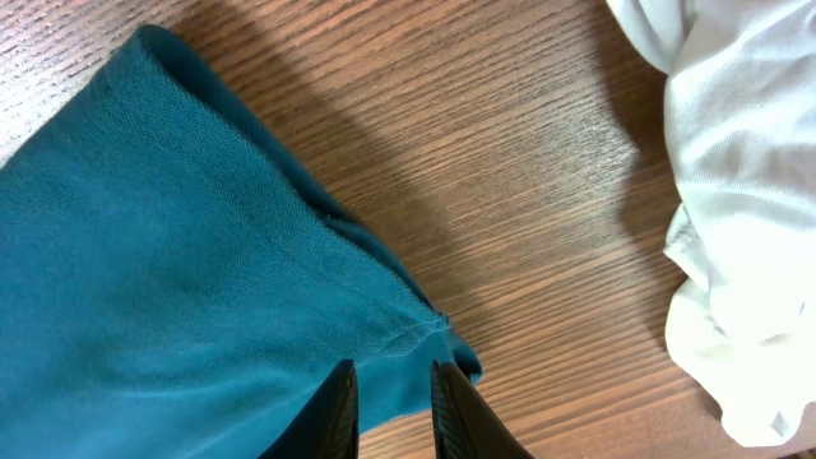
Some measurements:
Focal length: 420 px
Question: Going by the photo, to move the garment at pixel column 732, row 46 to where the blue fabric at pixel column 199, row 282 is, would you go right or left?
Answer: Left

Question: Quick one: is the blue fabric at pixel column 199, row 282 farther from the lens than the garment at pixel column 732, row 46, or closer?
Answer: Farther

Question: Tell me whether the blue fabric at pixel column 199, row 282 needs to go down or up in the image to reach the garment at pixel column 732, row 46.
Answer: Up

